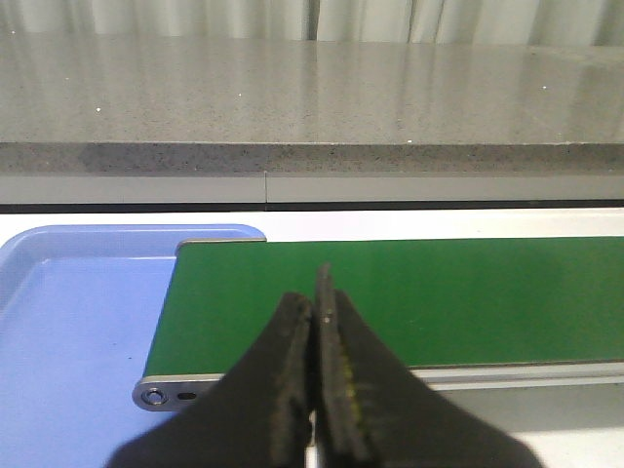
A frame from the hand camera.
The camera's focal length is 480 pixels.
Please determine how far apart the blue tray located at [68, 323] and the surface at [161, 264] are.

The surface at [161, 264] lies at a distance from the blue tray located at [68, 323] of about 10.4 cm.

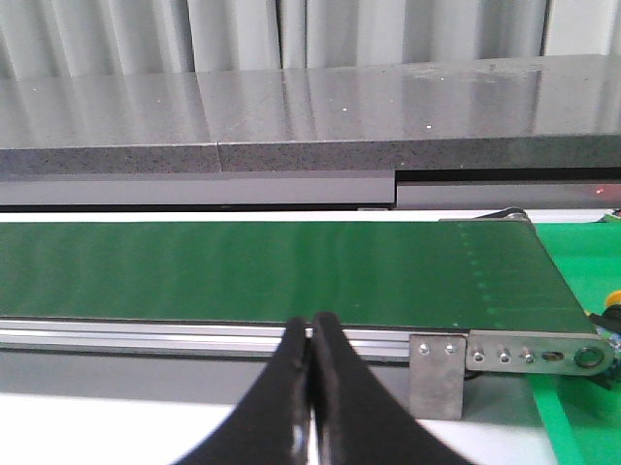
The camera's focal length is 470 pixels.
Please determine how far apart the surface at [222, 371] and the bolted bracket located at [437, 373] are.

The bolted bracket located at [437, 373] lies at a distance from the surface at [222, 371] of about 17.2 cm.

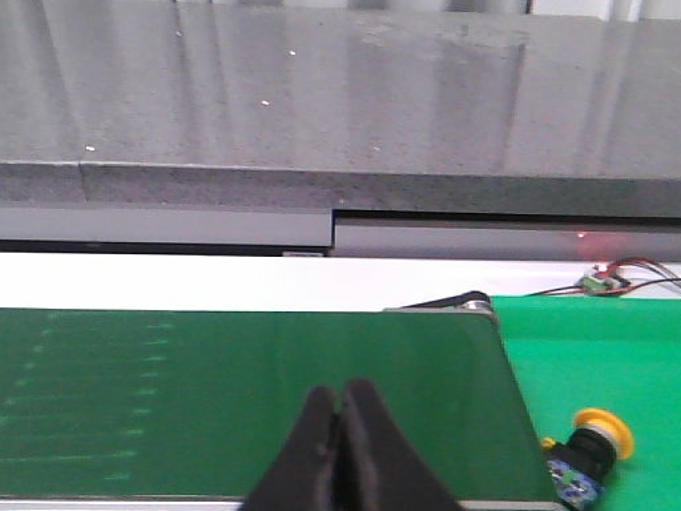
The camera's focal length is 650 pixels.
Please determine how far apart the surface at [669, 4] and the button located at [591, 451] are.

The button located at [591, 451] lies at a distance from the surface at [669, 4] of about 103.0 cm.

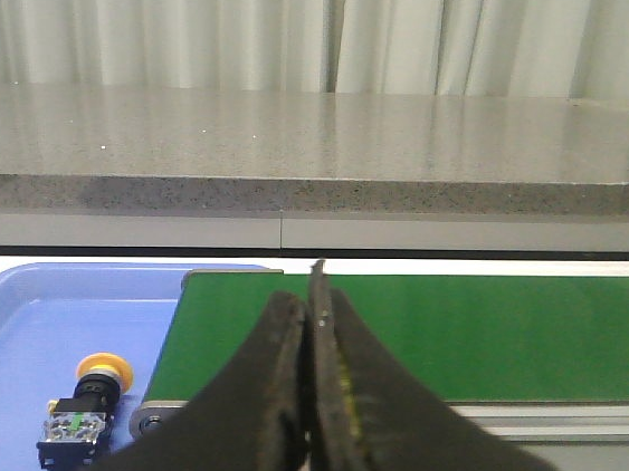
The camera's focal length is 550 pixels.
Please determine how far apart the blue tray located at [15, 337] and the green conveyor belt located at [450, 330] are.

The green conveyor belt located at [450, 330] lies at a distance from the blue tray located at [15, 337] of about 34.5 cm.

